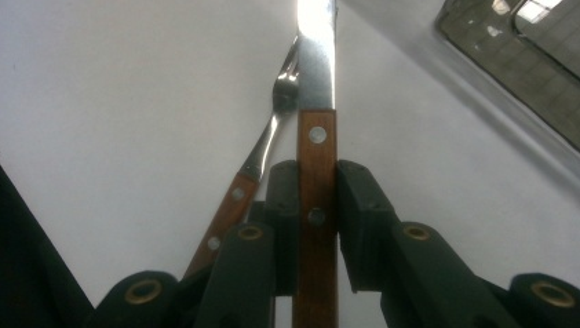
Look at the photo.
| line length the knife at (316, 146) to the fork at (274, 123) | 8.8 centimeters |
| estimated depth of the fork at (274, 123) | 17.1 centimeters |
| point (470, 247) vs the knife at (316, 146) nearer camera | the knife at (316, 146) |
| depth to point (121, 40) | 19.1 centimeters |
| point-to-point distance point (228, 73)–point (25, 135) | 12.6 centimeters |
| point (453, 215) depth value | 15.5 centimeters |
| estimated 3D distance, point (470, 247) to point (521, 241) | 2.6 centimeters |
